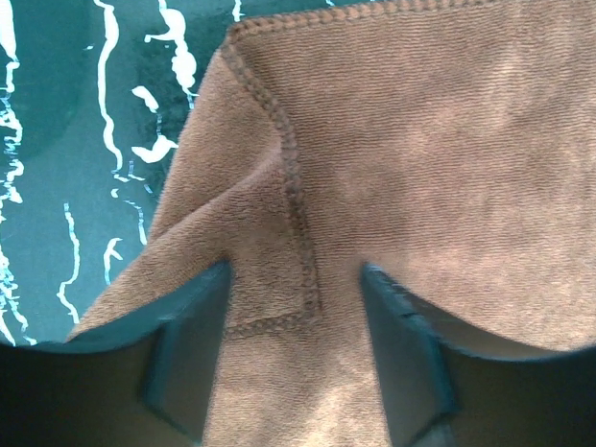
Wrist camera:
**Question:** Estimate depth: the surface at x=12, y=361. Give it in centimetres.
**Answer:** 4.1

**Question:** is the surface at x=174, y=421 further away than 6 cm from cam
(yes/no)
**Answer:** Yes.

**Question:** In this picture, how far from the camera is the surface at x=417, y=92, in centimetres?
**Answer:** 13.7

